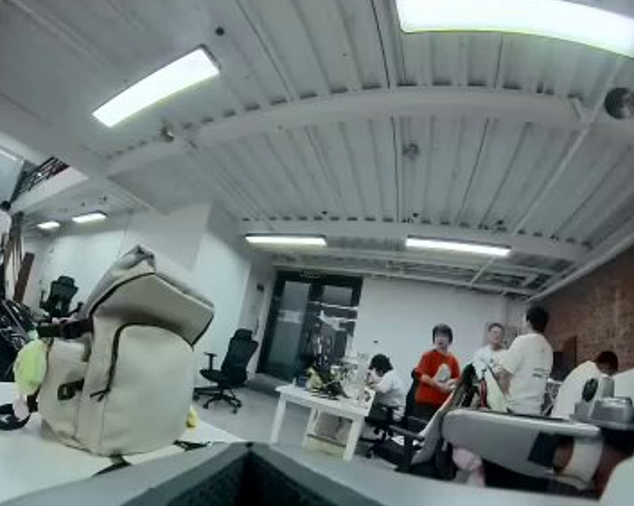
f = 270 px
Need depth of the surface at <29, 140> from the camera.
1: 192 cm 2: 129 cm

1

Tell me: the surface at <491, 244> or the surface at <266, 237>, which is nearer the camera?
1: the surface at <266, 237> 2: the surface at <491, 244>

2

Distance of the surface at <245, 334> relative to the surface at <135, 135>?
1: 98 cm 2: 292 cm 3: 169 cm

2

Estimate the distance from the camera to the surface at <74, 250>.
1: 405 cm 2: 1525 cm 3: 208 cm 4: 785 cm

1

